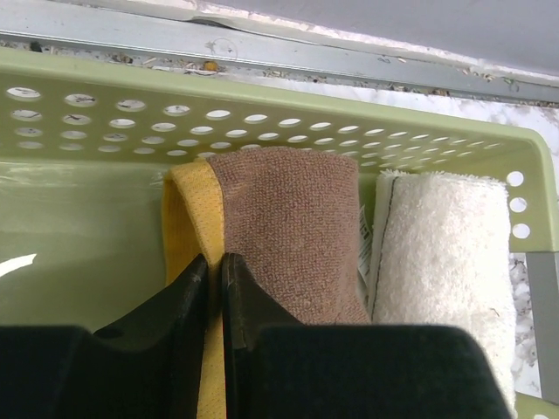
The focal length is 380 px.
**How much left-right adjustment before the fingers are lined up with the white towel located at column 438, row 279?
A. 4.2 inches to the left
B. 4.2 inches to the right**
B.

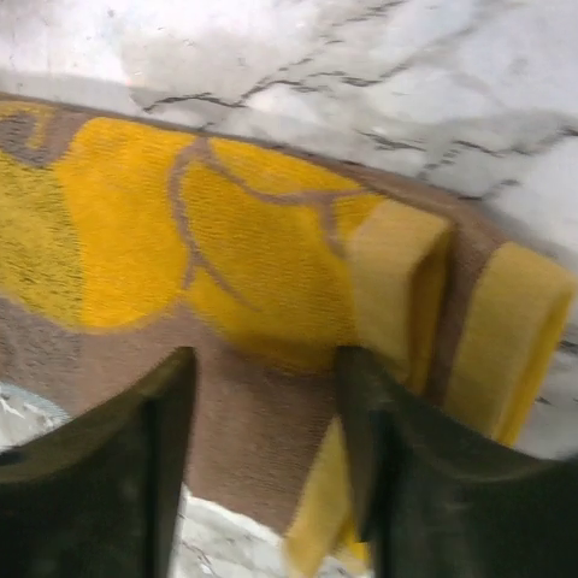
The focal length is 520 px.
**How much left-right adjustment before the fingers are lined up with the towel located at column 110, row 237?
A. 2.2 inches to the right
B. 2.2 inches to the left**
B.

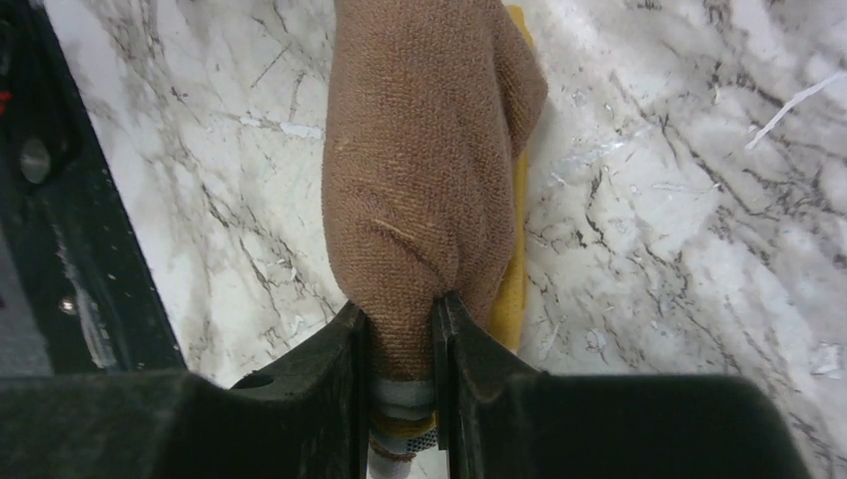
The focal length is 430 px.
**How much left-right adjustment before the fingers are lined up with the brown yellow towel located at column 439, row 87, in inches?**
0.4 inches to the right

